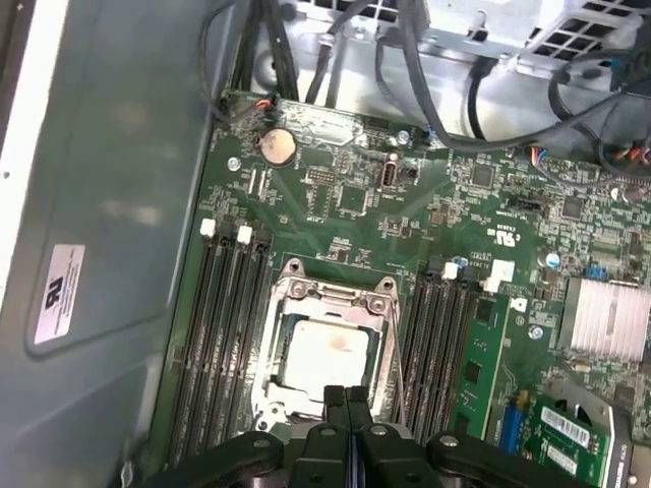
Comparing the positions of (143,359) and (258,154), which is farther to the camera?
(258,154)

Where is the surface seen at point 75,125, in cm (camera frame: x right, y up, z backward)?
(-7.0, 3.5, -11.3)

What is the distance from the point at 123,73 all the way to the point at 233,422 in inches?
7.37

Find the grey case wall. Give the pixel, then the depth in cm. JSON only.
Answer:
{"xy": [101, 203], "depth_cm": 13.8}

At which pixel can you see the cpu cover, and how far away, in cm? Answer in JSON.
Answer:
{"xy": [336, 297], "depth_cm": 23.0}

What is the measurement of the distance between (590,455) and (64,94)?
0.24 m

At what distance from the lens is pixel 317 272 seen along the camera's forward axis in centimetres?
23.6

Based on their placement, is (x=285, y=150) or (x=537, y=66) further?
(x=537, y=66)

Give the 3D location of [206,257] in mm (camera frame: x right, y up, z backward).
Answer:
(-66, -5, -230)

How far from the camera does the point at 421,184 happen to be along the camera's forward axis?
0.24 m

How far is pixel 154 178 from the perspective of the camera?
0.18 m

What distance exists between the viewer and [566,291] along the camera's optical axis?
241 millimetres

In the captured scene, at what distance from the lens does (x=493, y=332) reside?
0.692 feet

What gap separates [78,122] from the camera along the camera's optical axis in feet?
0.38

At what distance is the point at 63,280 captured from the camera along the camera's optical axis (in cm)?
12.4

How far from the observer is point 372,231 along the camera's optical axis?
0.781 ft

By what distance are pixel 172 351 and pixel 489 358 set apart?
175 millimetres

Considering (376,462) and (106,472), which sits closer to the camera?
(376,462)

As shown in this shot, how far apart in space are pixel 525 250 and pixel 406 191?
0.262ft
